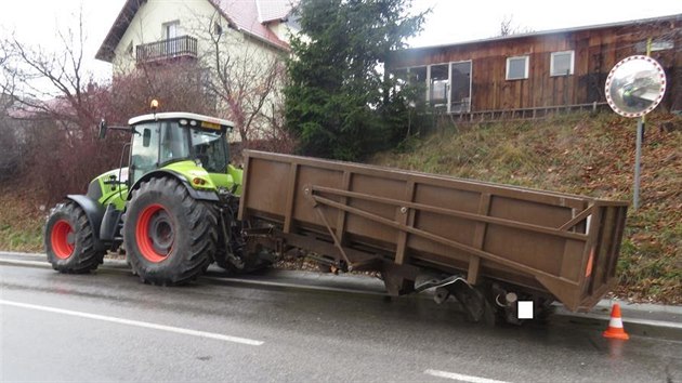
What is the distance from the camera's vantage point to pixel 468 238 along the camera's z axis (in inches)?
200

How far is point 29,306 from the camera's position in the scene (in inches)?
258

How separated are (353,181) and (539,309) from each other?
2.36 metres

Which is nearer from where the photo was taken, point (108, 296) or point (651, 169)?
point (108, 296)

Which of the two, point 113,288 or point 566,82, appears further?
point 566,82

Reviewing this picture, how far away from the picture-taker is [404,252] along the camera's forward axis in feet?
17.9

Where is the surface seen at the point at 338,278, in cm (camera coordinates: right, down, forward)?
(-4, 136, 820)

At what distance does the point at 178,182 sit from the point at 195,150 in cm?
109

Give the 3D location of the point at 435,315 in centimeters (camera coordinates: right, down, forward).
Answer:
(109, 142, 602)

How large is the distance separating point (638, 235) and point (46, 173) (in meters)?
16.4

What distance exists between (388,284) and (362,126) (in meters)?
6.95

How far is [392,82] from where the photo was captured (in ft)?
42.0

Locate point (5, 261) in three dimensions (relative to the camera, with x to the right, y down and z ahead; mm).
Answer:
(-7190, 1498, 11266)

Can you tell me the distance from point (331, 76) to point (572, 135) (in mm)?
5668

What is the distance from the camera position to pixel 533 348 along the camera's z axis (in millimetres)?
4820

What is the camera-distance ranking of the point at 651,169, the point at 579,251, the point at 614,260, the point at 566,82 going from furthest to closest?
the point at 566,82 → the point at 651,169 → the point at 614,260 → the point at 579,251

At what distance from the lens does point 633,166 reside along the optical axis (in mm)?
9906

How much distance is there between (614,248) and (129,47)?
17.6 meters

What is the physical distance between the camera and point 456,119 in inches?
570

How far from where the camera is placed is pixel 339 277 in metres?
8.28

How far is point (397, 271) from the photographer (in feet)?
19.0

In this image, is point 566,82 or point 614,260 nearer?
point 614,260

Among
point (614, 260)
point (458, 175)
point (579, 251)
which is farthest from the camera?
point (458, 175)
